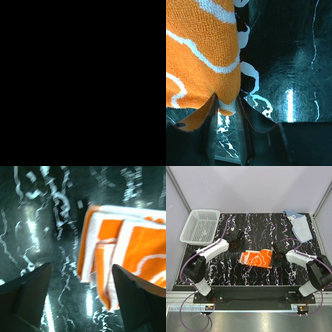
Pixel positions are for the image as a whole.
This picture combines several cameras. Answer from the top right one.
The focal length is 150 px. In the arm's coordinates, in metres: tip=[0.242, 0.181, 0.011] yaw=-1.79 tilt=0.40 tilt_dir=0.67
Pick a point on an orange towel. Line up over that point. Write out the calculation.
Orange towel: pixel (173, 42)
Going straight down, the gripper lands at: (226, 97)
Error right in the image: about -0.038 m
Error up in the image: about 0.059 m
Image right, in the arm's axes = (cos(yaw), sin(yaw)) = (cos(-1.79), sin(-1.79)) = (-0.217, -0.976)
Image up, in the arm's axes = (-sin(yaw), cos(yaw)) = (0.976, -0.217)
Move = error right * image right + error up * image up = -0.038 * (-0.217, -0.976) + 0.059 * (0.976, -0.217) = (0.066, 0.024) m
Target = tip + move = (0.242, 0.181) + (0.066, 0.024) = (0.308, 0.205) m
Length of the move = sqrt(0.066^2 + 0.024^2) = 0.070 m
Lined up already (within 0.02 m)? 0.070 >= 0.02, so no
